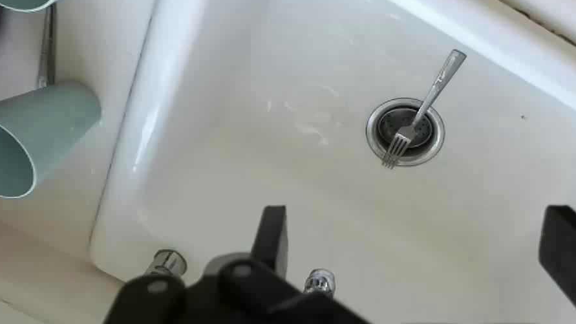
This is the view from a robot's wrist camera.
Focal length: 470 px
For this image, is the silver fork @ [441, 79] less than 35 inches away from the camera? Yep.
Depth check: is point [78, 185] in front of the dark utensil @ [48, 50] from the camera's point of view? Nope.
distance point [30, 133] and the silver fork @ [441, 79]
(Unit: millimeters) 475 millimeters.
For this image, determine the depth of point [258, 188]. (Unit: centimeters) 75.4 centimeters.
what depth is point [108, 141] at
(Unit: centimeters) 57.8 centimeters.
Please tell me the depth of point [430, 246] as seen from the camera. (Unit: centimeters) 75.7 centimeters.
